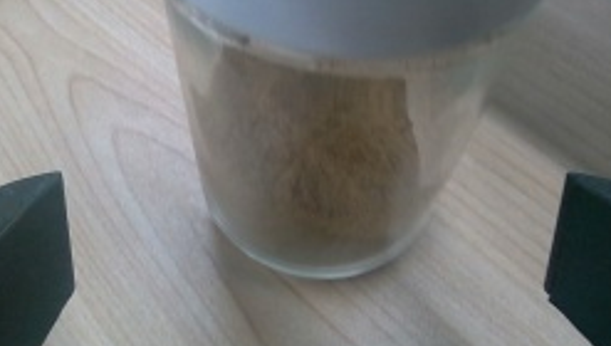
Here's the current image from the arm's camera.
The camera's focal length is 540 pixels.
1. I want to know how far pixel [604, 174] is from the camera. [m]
Estimated at 0.112 meters.
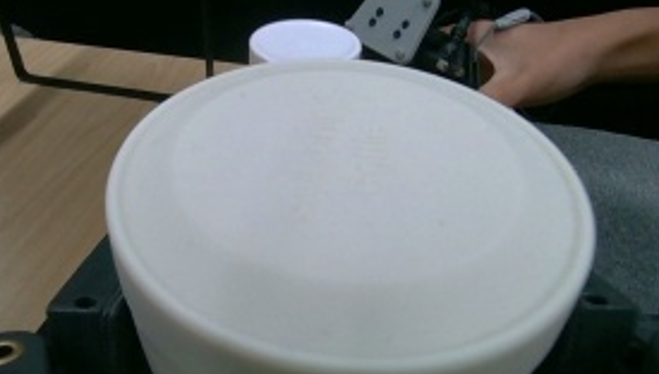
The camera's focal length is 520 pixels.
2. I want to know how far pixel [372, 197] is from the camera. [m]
Estimated at 0.070 meters.
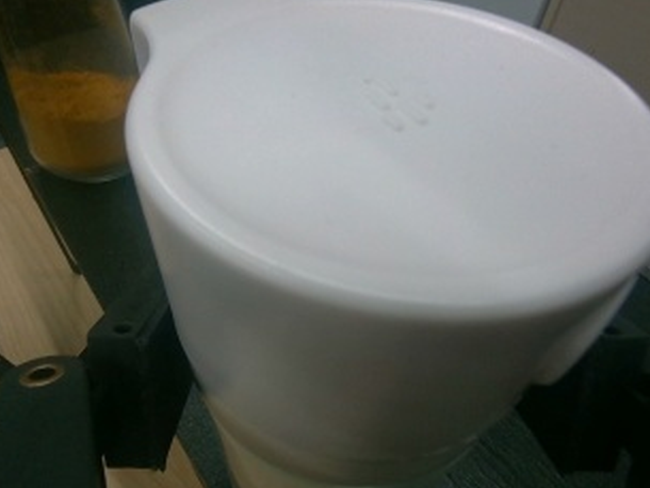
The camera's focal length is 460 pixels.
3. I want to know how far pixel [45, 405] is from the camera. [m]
Estimated at 0.060 meters.
